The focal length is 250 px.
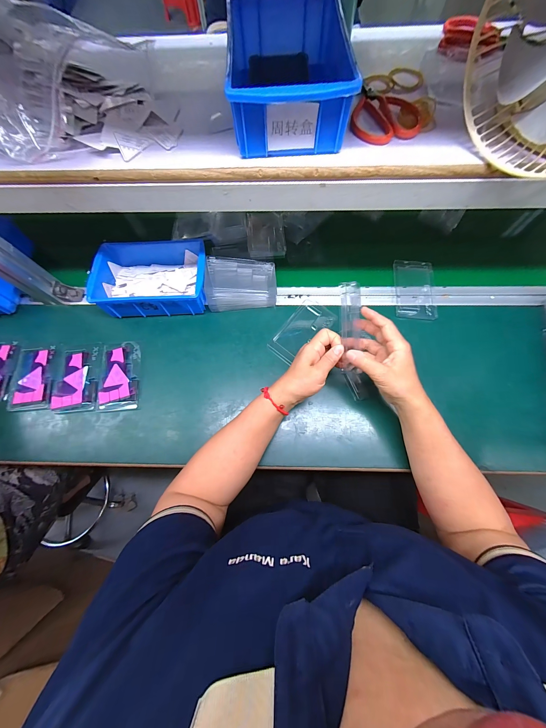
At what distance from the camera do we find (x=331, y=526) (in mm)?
278

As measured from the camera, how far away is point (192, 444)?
1.381 ft

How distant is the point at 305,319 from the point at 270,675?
1.440 ft

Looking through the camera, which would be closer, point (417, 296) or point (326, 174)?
point (326, 174)

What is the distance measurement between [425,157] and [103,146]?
38.4cm

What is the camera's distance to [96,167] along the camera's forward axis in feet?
1.007

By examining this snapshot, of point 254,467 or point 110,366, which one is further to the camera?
point 110,366

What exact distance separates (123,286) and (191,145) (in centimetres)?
28.2

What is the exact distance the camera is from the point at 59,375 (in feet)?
1.507

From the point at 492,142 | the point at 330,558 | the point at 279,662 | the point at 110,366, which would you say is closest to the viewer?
the point at 279,662

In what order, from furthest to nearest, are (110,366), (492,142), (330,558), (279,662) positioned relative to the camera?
(110,366)
(492,142)
(330,558)
(279,662)

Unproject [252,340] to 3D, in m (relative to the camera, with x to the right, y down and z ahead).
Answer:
(-0.038, -0.044, 0.475)

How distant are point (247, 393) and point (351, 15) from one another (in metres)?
0.550

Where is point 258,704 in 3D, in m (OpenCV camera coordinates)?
(-0.007, 0.172, 0.127)

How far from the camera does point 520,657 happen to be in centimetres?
14.1

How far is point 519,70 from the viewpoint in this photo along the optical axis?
24.5cm

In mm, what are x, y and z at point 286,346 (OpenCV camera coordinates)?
(25, -32, 467)

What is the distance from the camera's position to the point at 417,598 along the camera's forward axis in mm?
201

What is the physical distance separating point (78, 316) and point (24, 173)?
0.286m

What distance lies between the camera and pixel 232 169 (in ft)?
1.002

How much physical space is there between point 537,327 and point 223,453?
60.3 centimetres

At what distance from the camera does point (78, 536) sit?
3.102 ft

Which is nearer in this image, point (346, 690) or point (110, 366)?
point (346, 690)
